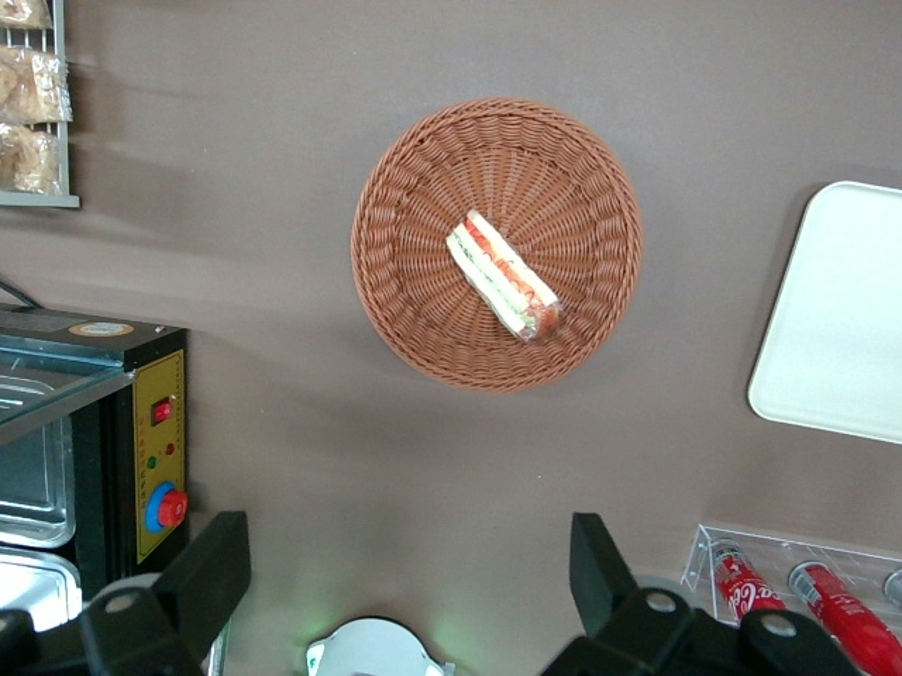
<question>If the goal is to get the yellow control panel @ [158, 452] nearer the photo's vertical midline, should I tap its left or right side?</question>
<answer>left</answer>
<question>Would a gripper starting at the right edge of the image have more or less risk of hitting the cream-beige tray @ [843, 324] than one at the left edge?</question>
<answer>more</answer>
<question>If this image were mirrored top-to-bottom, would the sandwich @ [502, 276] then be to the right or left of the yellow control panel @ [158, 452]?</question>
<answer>right</answer>
